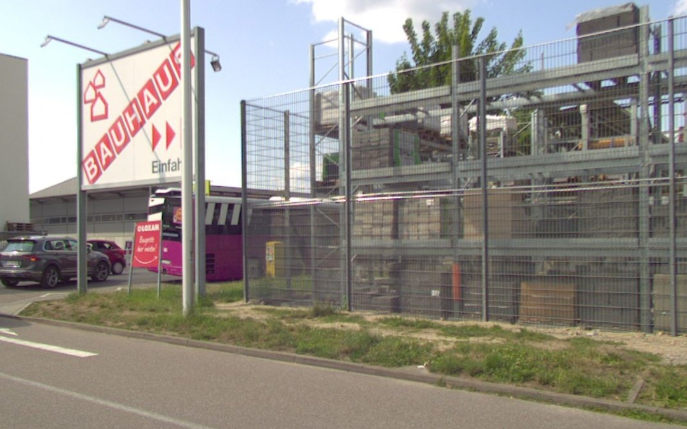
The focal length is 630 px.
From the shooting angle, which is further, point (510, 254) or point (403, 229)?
point (403, 229)

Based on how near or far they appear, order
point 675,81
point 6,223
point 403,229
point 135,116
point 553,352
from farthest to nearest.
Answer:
point 6,223, point 135,116, point 403,229, point 675,81, point 553,352

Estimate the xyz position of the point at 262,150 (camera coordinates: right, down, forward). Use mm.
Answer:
(-1608, -1208, 12395)

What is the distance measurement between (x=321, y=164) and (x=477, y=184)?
364 centimetres

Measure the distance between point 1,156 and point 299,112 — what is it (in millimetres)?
28886

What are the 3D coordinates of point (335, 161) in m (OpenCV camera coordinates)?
(-0.19, -1.10, 13.85)

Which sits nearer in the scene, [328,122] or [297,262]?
[297,262]

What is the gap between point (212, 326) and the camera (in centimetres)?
998

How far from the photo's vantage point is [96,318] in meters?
11.2

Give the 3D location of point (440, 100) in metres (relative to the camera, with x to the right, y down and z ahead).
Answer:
(1.62, -1.88, 11.08)

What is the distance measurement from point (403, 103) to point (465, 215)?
7.53 feet

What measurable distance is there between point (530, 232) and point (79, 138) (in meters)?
10.2

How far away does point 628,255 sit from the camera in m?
8.87

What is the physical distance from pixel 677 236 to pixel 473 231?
9.27 ft

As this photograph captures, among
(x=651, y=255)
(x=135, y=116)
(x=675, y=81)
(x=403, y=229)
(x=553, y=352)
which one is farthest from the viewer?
(x=135, y=116)

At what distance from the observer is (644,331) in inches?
373

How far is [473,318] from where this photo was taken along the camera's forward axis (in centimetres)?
1052

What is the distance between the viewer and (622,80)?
409 inches

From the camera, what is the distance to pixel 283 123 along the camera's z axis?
45.3ft

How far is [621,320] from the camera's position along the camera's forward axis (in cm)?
947

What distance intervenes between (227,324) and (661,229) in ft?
22.4

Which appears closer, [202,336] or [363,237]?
[202,336]

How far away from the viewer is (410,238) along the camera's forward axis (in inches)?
441
